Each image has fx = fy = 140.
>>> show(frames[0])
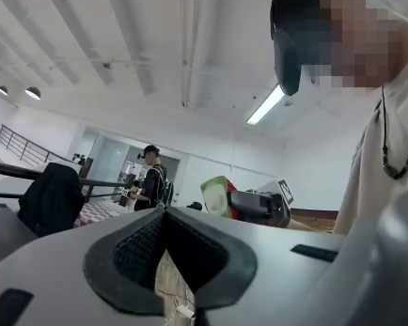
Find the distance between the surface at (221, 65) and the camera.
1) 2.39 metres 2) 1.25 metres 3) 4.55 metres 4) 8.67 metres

1

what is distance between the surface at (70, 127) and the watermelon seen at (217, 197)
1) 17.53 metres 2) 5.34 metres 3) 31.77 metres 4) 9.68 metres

2

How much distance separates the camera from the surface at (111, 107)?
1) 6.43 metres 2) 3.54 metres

2

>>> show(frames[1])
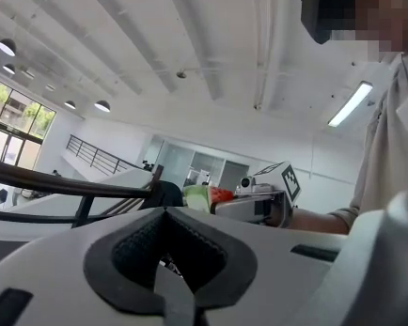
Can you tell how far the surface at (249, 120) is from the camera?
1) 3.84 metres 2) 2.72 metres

1

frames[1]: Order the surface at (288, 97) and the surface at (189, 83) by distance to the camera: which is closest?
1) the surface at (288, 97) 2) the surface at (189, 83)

1

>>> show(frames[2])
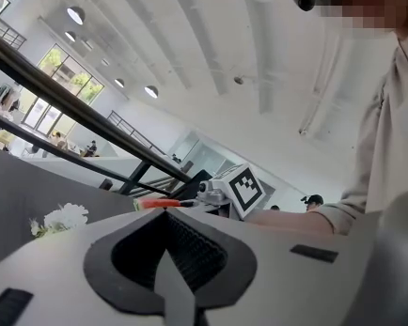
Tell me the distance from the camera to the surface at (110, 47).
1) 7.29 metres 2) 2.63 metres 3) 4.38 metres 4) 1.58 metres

3

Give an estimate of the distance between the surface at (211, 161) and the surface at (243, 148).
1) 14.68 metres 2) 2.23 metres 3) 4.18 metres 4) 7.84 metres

2

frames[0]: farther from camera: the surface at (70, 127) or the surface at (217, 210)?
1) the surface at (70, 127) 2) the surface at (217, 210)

1

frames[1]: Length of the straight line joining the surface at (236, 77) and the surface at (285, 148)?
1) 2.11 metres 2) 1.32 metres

1

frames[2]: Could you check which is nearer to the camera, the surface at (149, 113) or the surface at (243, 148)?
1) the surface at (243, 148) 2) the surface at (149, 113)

1

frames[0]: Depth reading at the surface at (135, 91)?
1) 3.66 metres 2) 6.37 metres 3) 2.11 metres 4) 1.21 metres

1

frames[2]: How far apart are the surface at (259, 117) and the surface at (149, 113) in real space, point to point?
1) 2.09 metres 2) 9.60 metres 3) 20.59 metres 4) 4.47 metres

4

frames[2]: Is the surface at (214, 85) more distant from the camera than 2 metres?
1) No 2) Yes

2

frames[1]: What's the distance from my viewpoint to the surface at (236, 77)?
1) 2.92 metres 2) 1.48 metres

1

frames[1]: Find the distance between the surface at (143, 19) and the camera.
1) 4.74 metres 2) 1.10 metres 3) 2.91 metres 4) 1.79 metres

4

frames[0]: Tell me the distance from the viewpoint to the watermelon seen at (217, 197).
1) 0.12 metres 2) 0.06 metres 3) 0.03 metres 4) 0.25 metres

4

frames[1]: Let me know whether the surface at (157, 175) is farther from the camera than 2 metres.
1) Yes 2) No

1

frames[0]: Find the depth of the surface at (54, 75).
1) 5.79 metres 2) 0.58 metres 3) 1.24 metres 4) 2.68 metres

4

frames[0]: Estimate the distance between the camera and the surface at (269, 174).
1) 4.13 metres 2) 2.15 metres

1

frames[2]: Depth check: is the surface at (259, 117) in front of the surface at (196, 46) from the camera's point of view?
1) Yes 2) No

2

